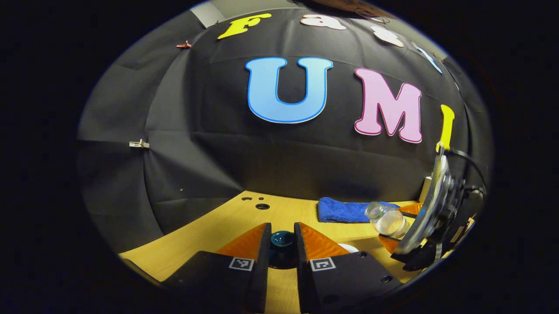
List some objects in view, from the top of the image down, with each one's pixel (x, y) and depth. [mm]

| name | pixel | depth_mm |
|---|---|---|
| blue letter U | [263, 100] | 456 |
| blue towel | [329, 210] | 452 |

